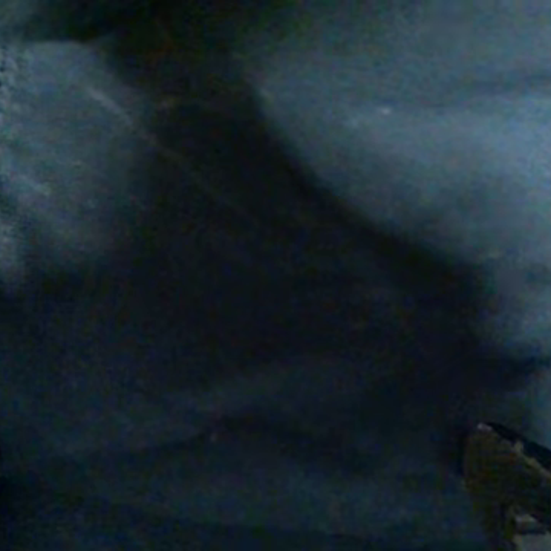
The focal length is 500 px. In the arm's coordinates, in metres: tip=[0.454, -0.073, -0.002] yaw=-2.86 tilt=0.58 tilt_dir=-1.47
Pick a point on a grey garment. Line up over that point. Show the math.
Grey garment: pixel (286, 236)
Spot straight below the gripper: (225, 447)
Offset right in the picture ≈ 0.013 m
Offset up in the picture ≈ 0.044 m
Picture right, in the arm's axes = (cos(yaw), sin(yaw)) = (cos(-2.86), sin(-2.86)) = (-0.961, -0.278)
Picture up, in the arm's axes = (-sin(yaw), cos(yaw)) = (0.278, -0.961)
Move = offset right × picture right + offset up × picture up = 0.013 × (-0.961, -0.278) + 0.044 × (0.278, -0.961) = (0.000, -0.046) m
Target = tip + move = (0.454, -0.073) + (0.000, -0.046) = (0.454, -0.119) m
Distance to move = √(0.000² + (-0.046)²) = 0.046 m
Lined up before the move (within 0.02 m)? 0.046 ≥ 0.02, so no
